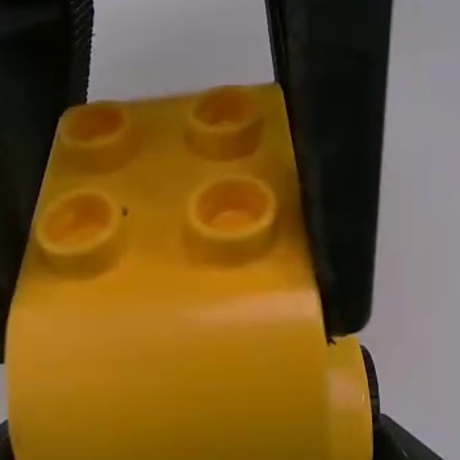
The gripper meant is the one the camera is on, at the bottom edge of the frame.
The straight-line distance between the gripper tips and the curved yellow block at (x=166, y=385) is 46 millimeters.
